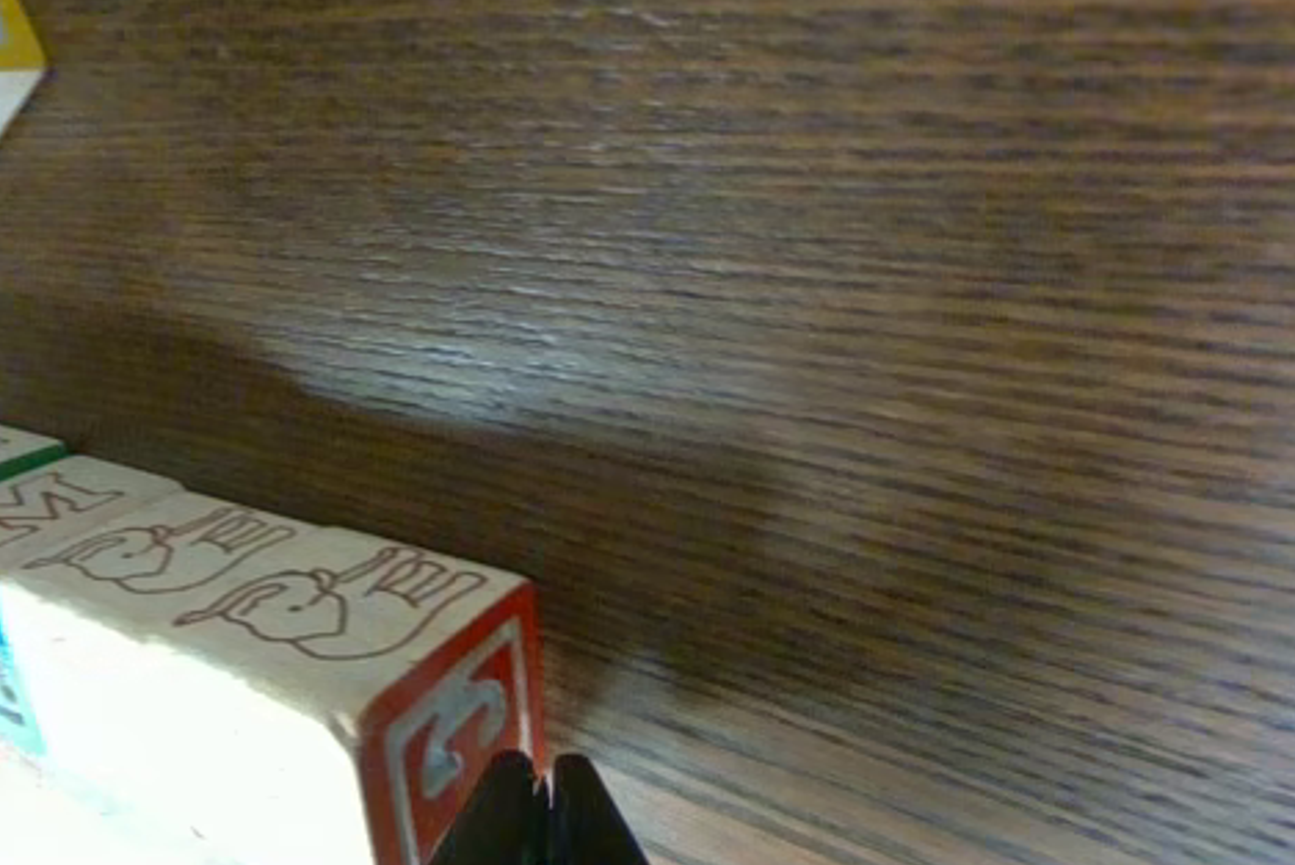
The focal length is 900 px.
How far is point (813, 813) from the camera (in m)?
0.09
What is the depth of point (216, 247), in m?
0.11
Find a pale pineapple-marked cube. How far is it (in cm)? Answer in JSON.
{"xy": [283, 689], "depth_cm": 8.4}
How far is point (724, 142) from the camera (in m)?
0.07
